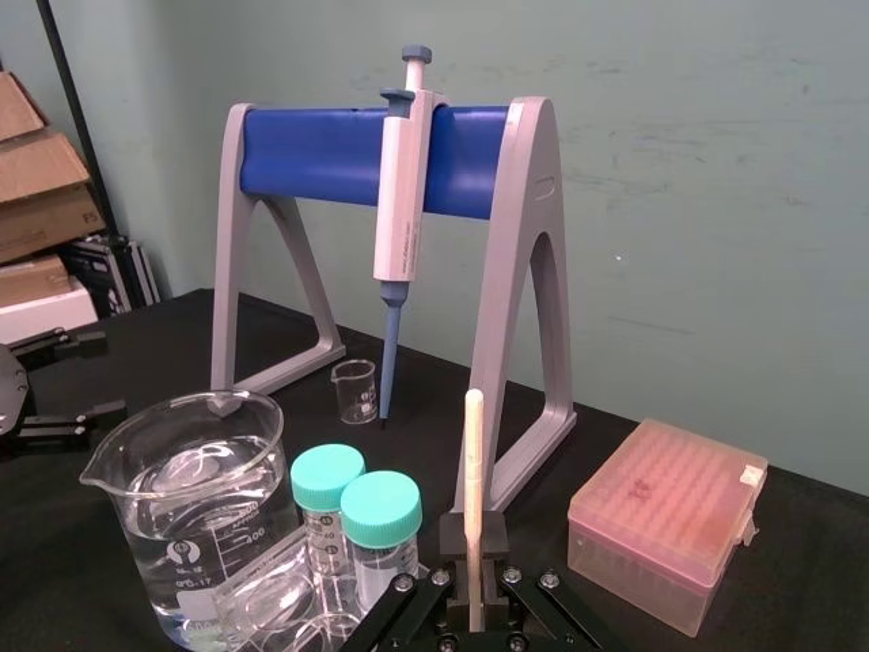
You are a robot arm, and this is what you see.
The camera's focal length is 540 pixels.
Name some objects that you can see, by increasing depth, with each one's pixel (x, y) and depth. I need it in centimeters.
1. vial with teal cap: [382, 514]; 21.9 cm
2. vial with teal cap: [319, 477]; 24.2 cm
3. small glass beaker: [197, 485]; 24.7 cm
4. pink pipette tip box: [659, 526]; 30.0 cm
5. pipette: [406, 128]; 32.6 cm
6. blue gray pipette stand: [497, 166]; 32.7 cm
7. small glass beaker: [353, 381]; 47.5 cm
8. cardboard box: [31, 280]; 149.5 cm
9. cardboard box: [74, 309]; 151.9 cm
10. cardboard box: [45, 200]; 152.4 cm

